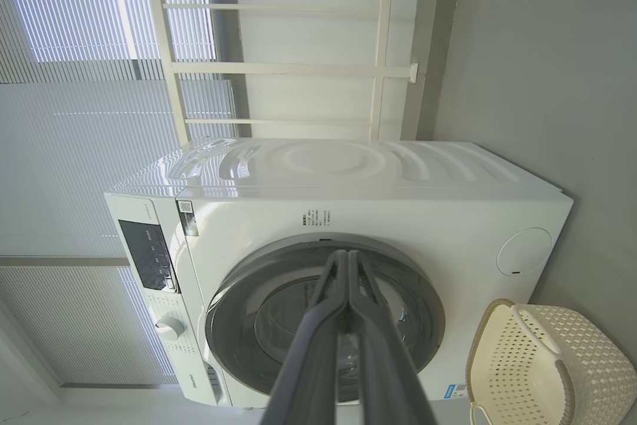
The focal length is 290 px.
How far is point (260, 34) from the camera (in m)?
1.025
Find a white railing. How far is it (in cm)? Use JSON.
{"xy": [377, 71], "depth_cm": 102.2}
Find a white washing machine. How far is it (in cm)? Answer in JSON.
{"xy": [235, 214], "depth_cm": 45.8}
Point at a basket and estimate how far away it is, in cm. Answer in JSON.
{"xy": [547, 372], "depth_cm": 56.6}
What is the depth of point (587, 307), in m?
0.460
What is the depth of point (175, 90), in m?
0.995
